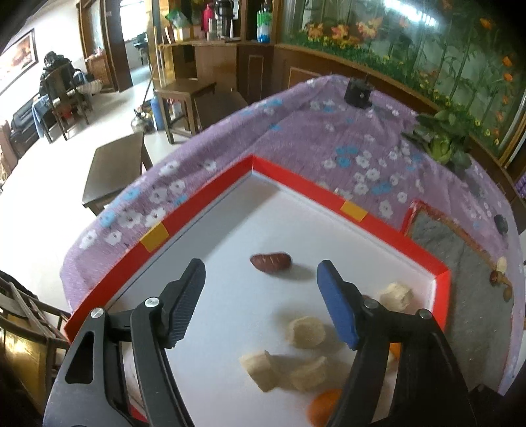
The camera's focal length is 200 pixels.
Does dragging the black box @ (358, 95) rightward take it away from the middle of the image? yes
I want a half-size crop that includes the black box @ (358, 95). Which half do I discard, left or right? left
